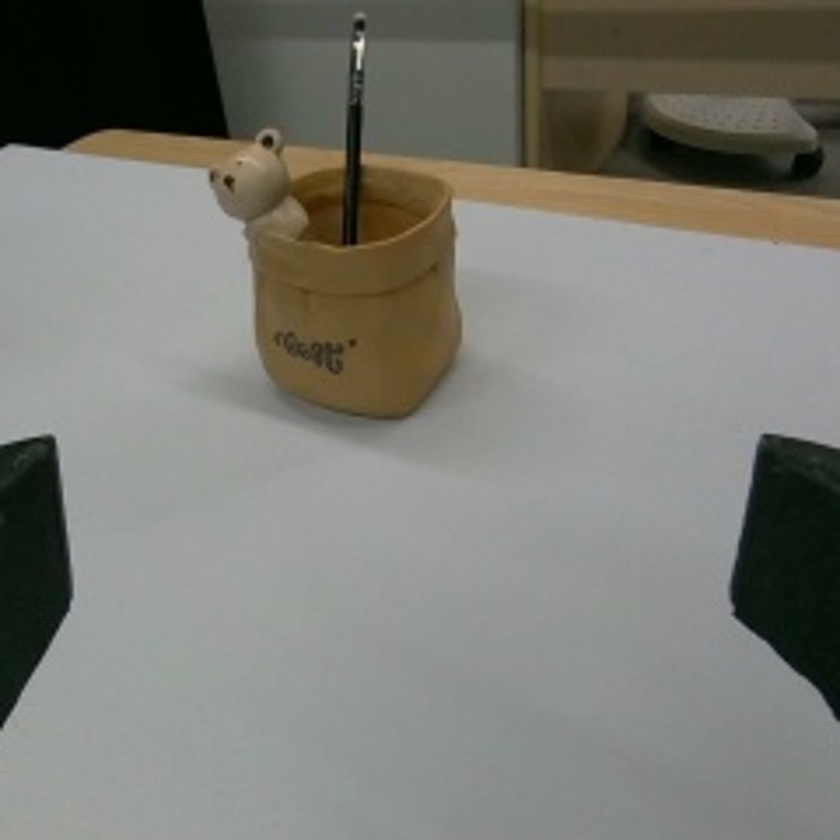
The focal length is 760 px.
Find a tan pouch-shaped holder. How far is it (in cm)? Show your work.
Position in the image: (355, 306)
Edges: (257, 292), (453, 292)
Apparent span = 453 - 257 = 196 px
Physical span ≈ 7.3 cm
Depth = focal length · physical span / apparent span = 760 · 7.3 / 196 = 28.3 cm
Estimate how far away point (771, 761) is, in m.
0.181
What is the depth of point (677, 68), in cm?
130.2
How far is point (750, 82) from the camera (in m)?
1.260
